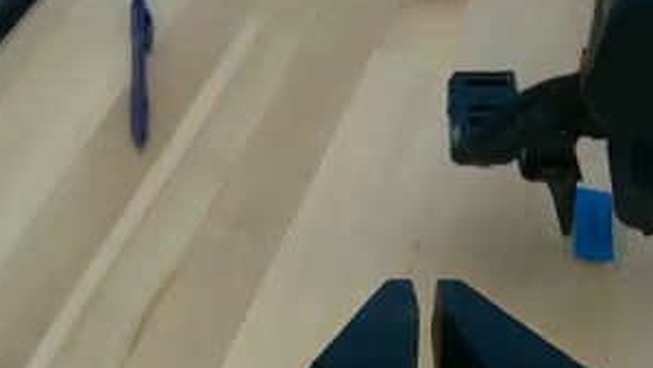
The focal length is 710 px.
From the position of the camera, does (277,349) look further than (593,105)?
Yes

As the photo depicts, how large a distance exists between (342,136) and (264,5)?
5.05 inches

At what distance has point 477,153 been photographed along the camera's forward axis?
32.5cm

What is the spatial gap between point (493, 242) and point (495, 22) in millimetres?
179

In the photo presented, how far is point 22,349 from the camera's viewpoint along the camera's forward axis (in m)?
0.37

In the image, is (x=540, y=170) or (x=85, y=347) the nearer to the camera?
(x=540, y=170)

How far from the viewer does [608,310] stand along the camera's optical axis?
0.38 metres

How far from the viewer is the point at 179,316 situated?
382 mm

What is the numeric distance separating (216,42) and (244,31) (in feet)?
0.07

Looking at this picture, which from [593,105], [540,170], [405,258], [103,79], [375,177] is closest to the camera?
[593,105]

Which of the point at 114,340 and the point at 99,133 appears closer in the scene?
the point at 114,340

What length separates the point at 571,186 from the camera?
34.8 cm

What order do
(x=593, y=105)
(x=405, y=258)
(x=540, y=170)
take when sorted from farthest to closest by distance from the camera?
1. (x=405, y=258)
2. (x=540, y=170)
3. (x=593, y=105)

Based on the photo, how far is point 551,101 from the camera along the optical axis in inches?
12.57

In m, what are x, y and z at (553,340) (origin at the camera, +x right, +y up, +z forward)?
(0.123, -0.085, 0.373)

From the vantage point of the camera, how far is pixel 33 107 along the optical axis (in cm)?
45.9

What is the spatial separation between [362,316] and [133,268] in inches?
12.87

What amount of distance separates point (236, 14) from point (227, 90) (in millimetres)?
71

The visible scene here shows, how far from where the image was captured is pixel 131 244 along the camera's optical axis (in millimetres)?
405

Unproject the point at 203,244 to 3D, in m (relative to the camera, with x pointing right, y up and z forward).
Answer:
(-0.070, -0.035, 0.405)

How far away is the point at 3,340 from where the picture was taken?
0.37 metres

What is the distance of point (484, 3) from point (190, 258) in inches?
11.08

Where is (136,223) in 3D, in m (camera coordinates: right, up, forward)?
(-0.110, -0.023, 0.413)
